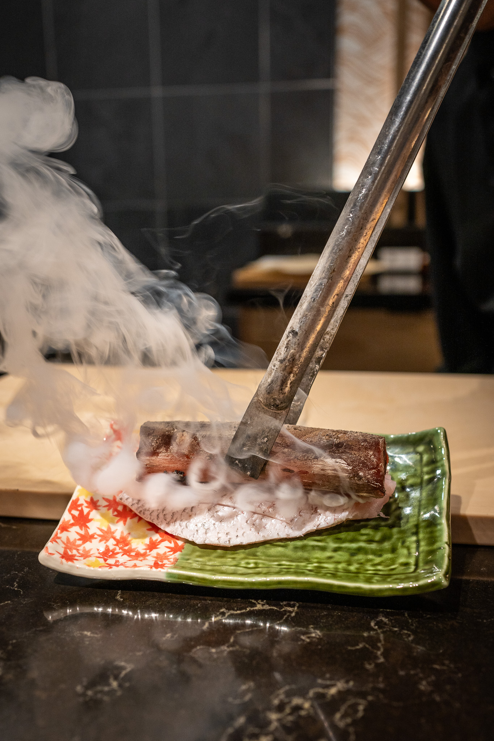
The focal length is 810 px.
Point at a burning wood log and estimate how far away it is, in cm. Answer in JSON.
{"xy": [286, 457], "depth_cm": 42.8}
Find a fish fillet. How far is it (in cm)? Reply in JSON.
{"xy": [258, 521], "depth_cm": 43.0}
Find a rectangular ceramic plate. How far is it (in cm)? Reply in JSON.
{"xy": [282, 561], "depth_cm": 41.0}
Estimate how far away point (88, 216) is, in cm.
46.7
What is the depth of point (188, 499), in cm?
43.6
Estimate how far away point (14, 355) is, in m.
0.45
